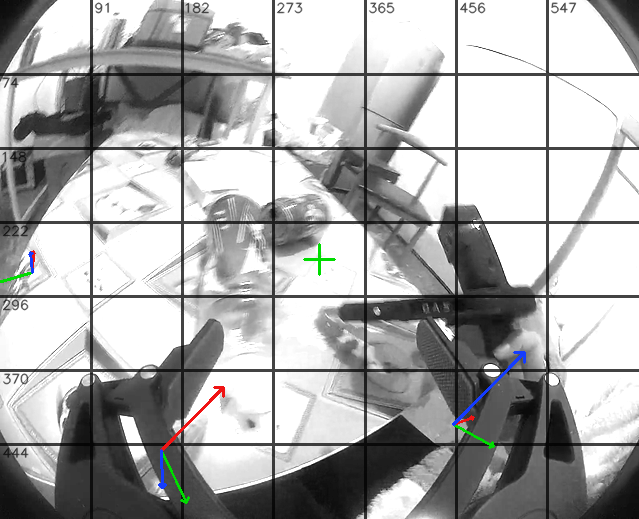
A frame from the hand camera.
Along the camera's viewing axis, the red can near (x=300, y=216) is 0.315 m out.
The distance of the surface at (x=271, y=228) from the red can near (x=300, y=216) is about 0.043 m.
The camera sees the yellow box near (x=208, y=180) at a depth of 0.346 m.
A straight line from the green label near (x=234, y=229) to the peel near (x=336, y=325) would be 0.140 m long.
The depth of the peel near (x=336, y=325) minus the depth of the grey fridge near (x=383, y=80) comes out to -1.214 m.
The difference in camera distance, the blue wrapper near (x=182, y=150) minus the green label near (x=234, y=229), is 0.177 m.
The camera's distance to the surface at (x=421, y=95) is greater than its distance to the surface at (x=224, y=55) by 1.101 m.
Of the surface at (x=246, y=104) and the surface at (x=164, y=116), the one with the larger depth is the surface at (x=246, y=104).
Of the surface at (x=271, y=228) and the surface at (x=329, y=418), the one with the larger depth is the surface at (x=271, y=228).
